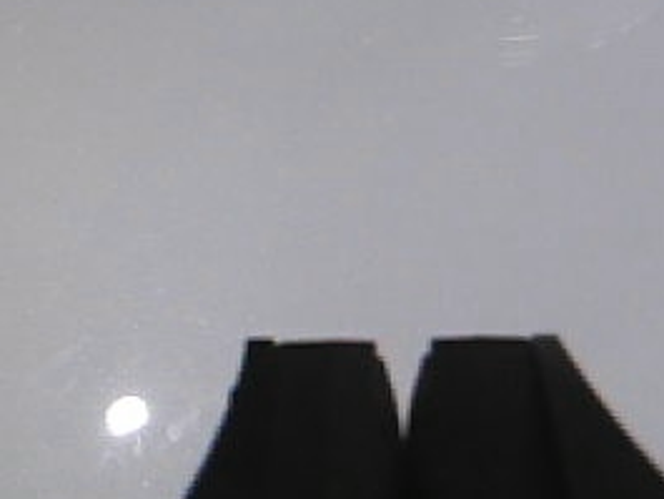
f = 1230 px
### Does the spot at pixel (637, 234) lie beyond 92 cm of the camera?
No

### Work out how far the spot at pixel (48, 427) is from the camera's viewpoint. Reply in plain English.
It's roughly 36.0 cm from the lens.

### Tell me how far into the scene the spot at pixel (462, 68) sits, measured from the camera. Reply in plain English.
Its depth is about 43.5 cm.

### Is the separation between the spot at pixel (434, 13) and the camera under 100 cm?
Yes

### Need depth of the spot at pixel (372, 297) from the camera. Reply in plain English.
Roughly 37.5 cm.

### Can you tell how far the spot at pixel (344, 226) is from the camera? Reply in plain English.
About 39.4 cm.

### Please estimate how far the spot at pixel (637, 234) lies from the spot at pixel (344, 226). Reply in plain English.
9.2 cm or so.

